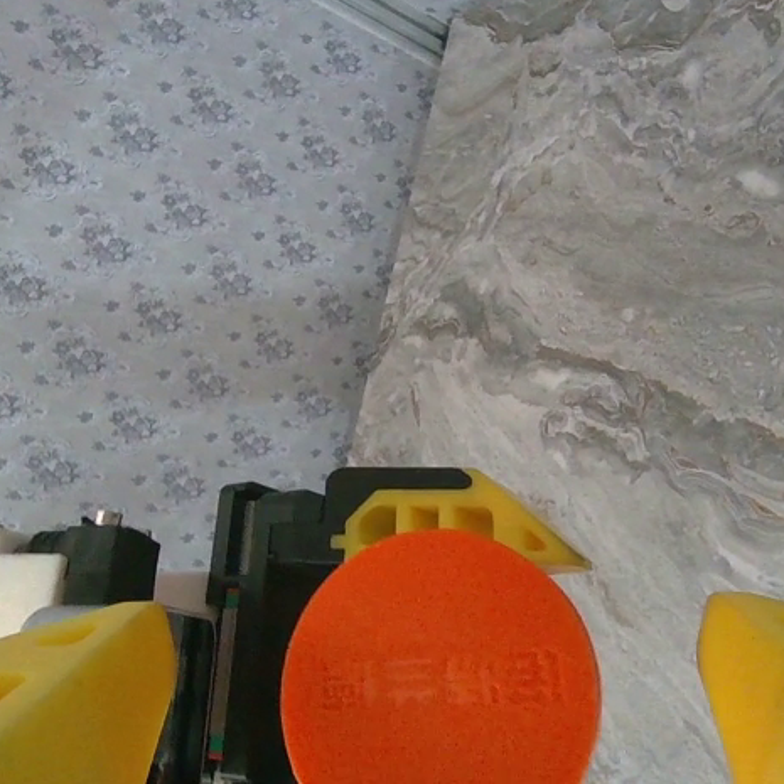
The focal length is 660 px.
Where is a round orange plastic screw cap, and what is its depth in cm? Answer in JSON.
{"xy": [439, 661], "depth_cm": 10.1}
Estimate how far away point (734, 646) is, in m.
0.09
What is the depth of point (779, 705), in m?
0.07
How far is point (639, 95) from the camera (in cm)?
49.1
